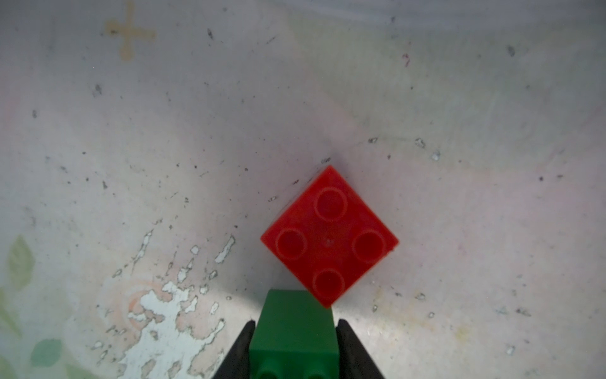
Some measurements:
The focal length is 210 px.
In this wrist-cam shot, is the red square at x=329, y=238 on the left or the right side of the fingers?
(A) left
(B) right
B
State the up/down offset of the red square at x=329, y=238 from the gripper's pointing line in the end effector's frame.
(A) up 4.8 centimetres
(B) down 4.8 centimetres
A
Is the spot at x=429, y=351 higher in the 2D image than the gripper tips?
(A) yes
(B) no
B
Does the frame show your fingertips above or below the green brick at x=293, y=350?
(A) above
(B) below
A
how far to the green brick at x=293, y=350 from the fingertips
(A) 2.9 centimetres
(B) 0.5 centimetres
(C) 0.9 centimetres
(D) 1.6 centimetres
A
